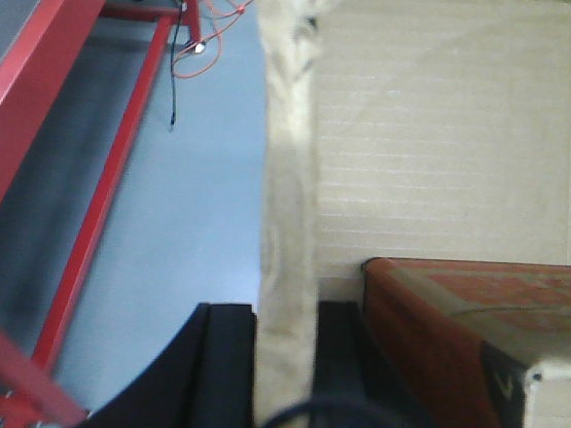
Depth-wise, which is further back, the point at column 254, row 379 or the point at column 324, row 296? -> The point at column 324, row 296 is further away.
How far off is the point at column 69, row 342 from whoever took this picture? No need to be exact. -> It's about 1050 millimetres away.
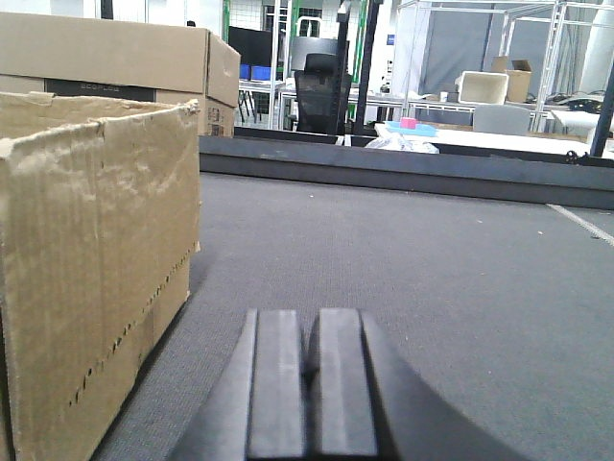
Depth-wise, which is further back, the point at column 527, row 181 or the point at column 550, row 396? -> The point at column 527, row 181 is further away.
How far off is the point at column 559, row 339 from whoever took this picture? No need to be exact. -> It's about 455 millimetres away.
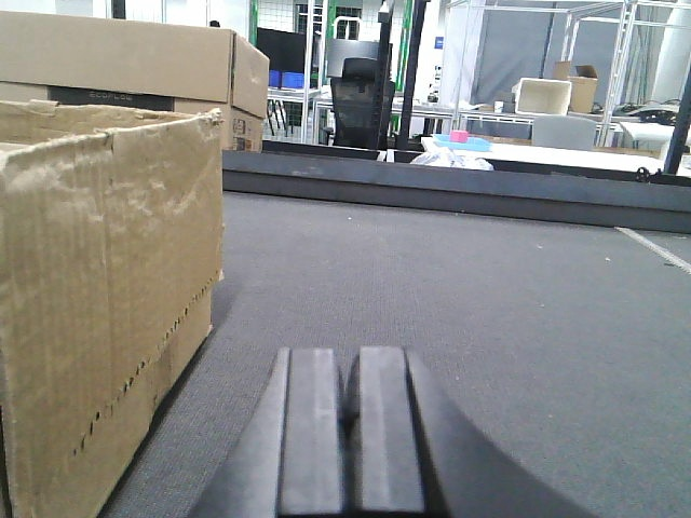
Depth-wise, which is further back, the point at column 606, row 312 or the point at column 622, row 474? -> The point at column 606, row 312 is further away.
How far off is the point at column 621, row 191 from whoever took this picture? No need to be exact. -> It's about 1080 millimetres away.
